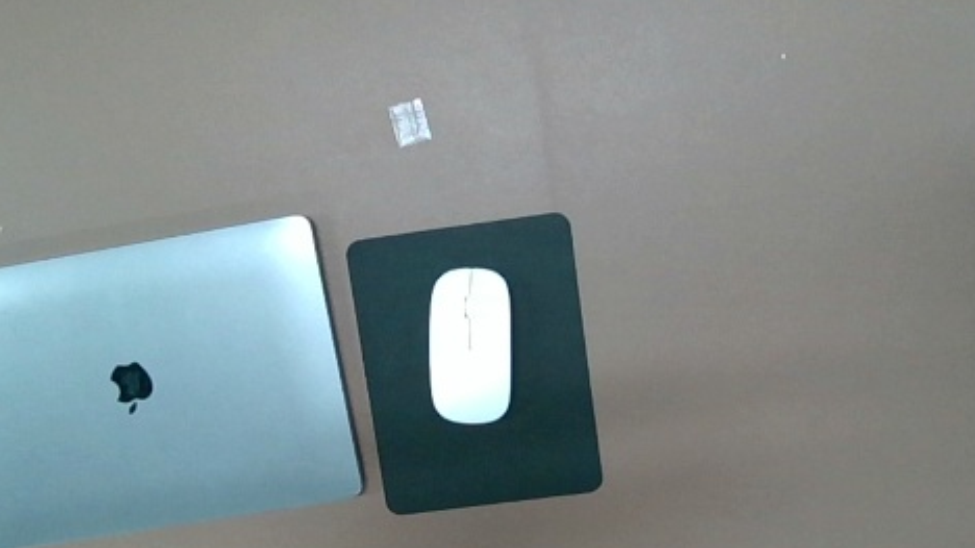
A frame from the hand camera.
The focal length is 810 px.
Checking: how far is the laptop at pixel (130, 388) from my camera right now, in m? The laptop at pixel (130, 388) sits about 0.596 m away.
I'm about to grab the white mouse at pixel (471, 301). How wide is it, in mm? Maybe 57 mm.
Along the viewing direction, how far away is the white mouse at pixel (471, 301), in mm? 579 mm or so.
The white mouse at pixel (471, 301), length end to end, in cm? It's 11.3 cm long.
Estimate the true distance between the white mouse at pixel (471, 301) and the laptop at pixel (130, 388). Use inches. Somewhere around 10.3 in.
